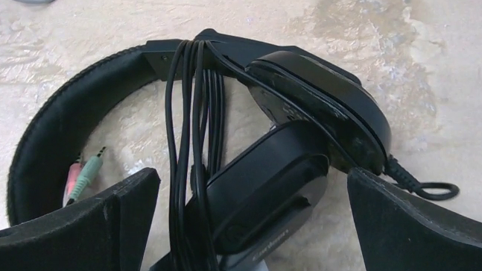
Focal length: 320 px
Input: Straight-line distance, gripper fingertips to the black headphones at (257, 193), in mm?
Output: 15 mm.
